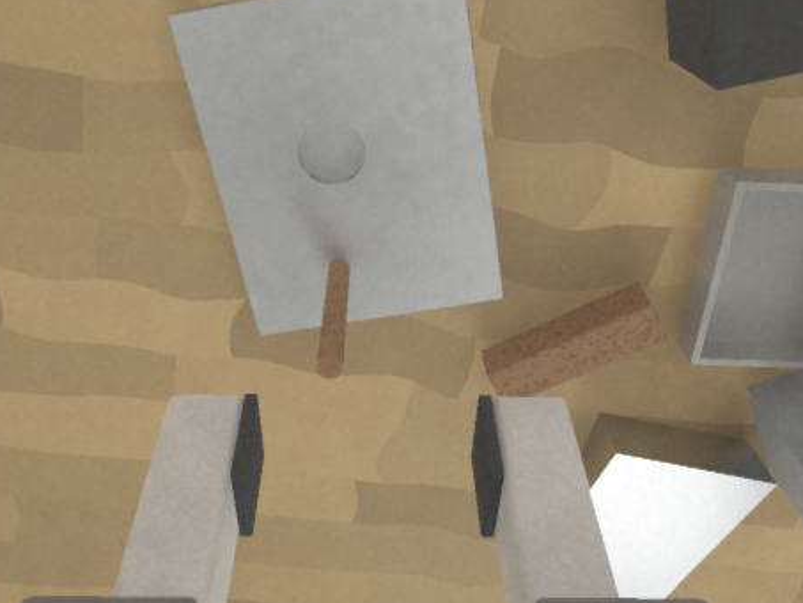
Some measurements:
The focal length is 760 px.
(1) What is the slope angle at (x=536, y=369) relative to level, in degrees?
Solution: 0
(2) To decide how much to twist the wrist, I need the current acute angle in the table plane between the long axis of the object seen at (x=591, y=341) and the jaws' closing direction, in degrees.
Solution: 29
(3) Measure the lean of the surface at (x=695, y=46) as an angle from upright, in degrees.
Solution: 0
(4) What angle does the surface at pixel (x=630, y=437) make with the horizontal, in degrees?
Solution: 90
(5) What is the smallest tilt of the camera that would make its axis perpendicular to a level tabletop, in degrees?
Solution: 30
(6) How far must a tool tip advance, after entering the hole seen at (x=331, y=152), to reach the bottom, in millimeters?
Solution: 3
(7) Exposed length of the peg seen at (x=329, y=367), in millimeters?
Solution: 60
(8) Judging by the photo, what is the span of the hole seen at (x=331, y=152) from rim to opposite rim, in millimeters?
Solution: 23
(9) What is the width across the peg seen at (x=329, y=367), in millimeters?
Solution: 8
